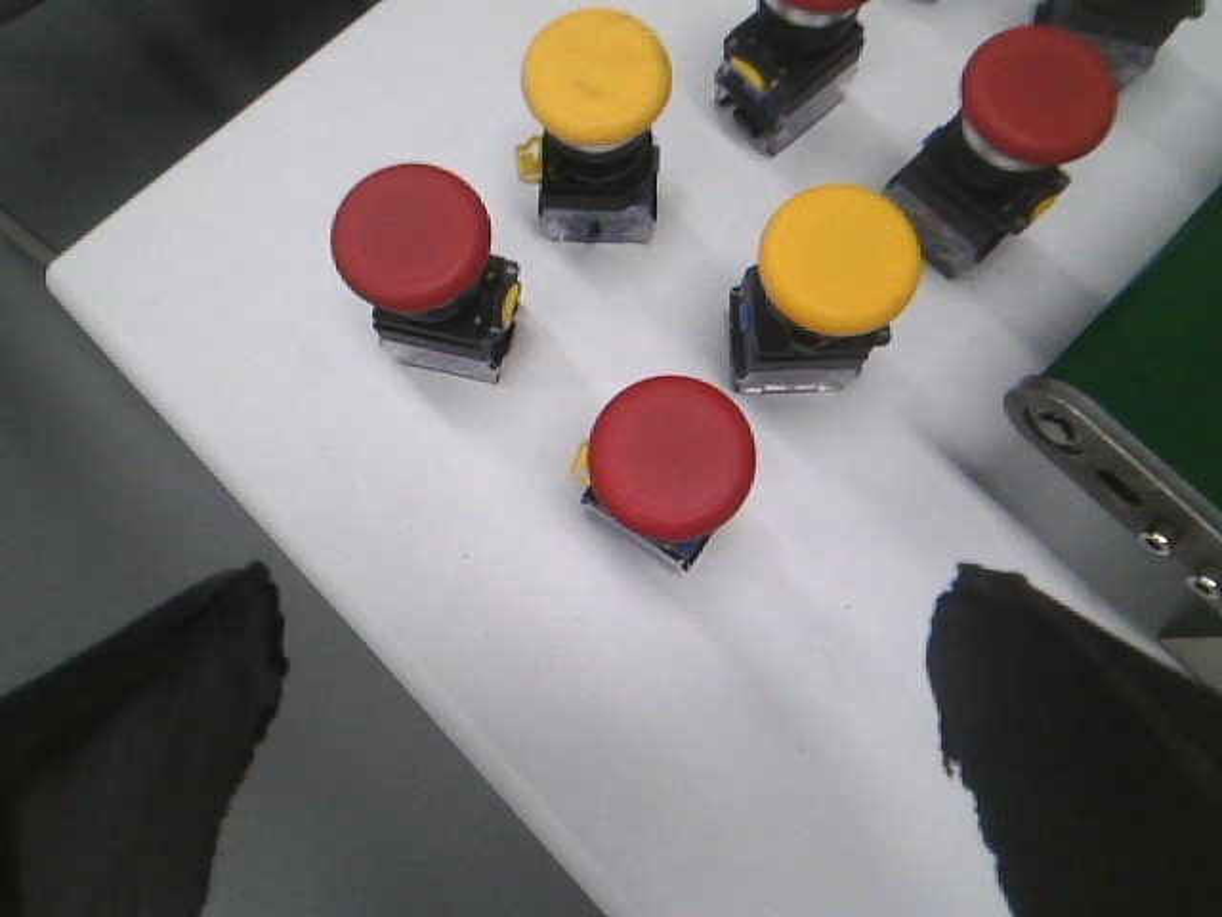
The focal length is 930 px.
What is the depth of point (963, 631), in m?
0.10
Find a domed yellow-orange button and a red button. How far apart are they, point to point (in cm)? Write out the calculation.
Domed yellow-orange button: pixel (596, 67), depth ≈ 23.5 cm
Red button: pixel (413, 228), depth ≈ 22.3 cm
Gap across the image ≈ 6.1 cm
Depth gap = 23.5 − 22.3 = 1.2 cm
Distance = √(gap across the image² + depth gap²) = √(6.1² + 1.2²) = 6.2 cm
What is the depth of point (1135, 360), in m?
0.22
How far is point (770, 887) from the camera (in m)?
0.25
